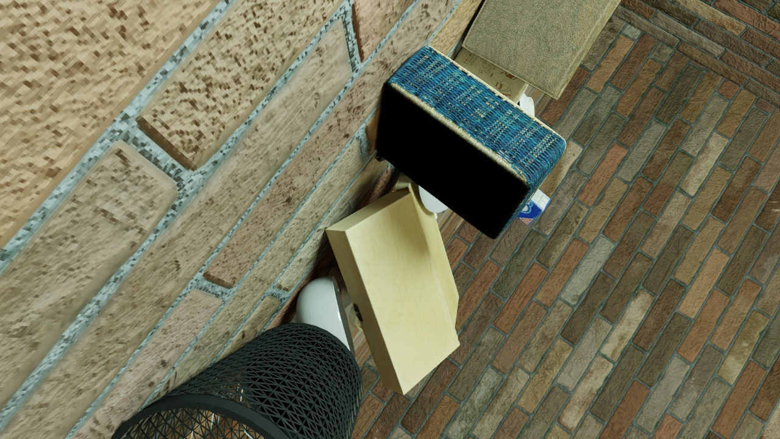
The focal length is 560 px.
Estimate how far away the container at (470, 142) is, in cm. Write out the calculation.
Edges: (385, 83), (534, 193)
Physical size ≈ 20.5 cm
Apparent size = √((534 - 385)² + (193 - 83)²) = 185 px
Depth = focal length × physical size / apparent size = 560 × 20.5 / 185 = 62.1 cm
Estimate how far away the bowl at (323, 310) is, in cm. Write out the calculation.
Edges: (332, 276), (351, 353)
Physical size ≈ 11.1 cm
Apparent size = √((351 - 332)² + (353 - 276)²) = 79 px
Depth = focal length × physical size / apparent size = 560 × 11.1 / 79 = 78.7 cm
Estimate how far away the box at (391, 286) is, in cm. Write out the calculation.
Edges: (372, 202), (433, 367)
Physical size ≈ 25.7 cm
Apparent size = √((433 - 372)² + (367 - 202)²) = 176 px
Depth = focal length × physical size / apparent size = 560 × 25.7 / 176 = 81.8 cm
